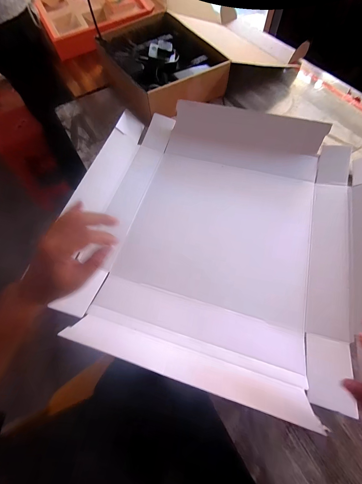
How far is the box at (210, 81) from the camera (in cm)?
64.8
